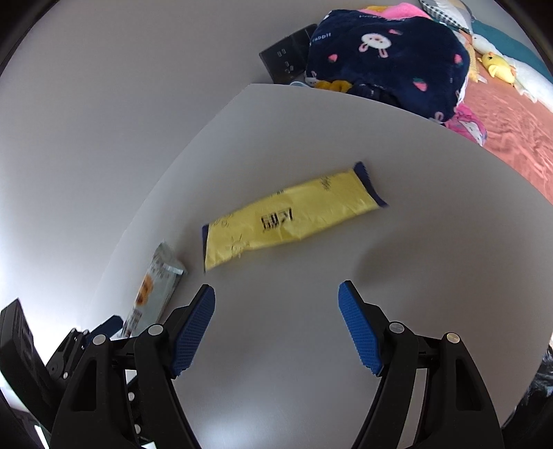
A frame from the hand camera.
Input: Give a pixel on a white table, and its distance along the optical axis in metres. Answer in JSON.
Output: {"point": [432, 263], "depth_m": 0.11}
